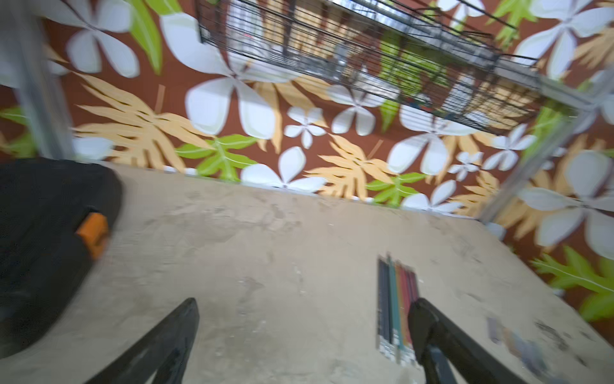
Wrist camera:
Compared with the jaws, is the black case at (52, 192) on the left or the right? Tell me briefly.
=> Should be left.
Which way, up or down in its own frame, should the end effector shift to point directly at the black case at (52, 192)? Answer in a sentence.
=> Move down.
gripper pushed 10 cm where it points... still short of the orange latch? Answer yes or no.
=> Yes
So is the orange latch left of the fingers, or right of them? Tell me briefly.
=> Left, no doubt.
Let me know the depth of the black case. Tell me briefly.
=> Depth: 28.5 cm.
